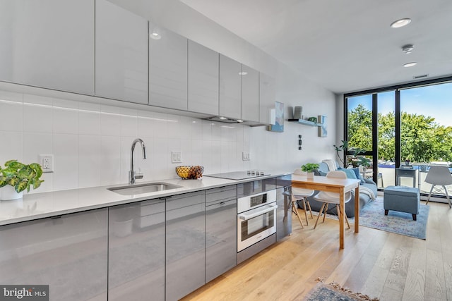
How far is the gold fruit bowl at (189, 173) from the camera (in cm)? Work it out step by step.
Opposite edges: (175, 172), (203, 171)
Actual size ≈ 27.0 cm
Size in the image = sqrt((203 - 175)^2 + (172 - 171)^2) = 28 px
Focal length ≈ 230 px
Depth = focal length * actual size / size in the image = 230 * 27.0 / 28 = 221.8 cm
